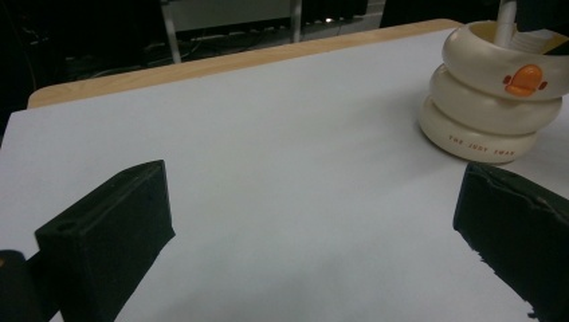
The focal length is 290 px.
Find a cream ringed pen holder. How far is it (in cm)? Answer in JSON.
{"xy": [498, 86], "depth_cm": 21.3}
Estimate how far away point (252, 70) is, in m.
0.393
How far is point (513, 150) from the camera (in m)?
0.244
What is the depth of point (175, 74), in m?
0.417
